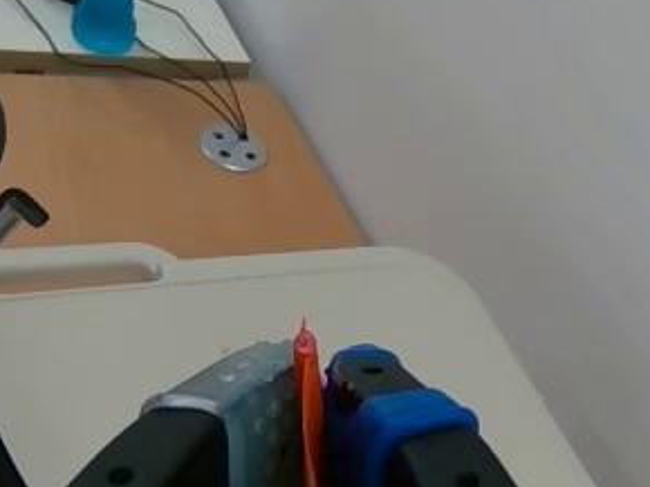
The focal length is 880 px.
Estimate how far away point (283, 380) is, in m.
0.117
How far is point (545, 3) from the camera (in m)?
0.715
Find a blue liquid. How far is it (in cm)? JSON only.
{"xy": [106, 5], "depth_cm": 94.0}
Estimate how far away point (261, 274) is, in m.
0.555
